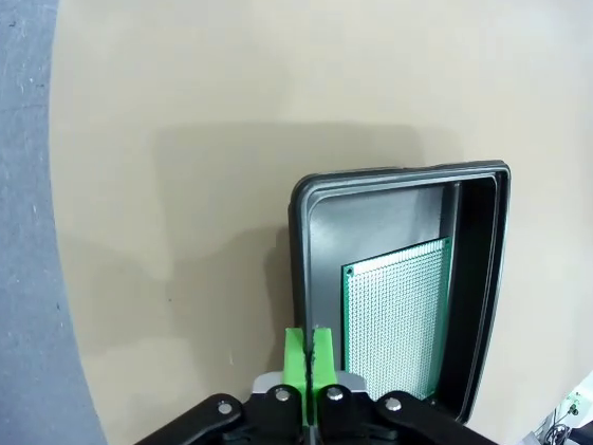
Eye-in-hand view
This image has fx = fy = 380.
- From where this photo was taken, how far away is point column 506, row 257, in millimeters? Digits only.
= 270
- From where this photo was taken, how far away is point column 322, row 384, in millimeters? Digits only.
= 111
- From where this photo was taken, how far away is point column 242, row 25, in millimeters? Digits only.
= 159
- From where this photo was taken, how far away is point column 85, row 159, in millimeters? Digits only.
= 138
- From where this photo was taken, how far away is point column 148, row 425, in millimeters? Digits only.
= 161
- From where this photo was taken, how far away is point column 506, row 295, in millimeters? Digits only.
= 278
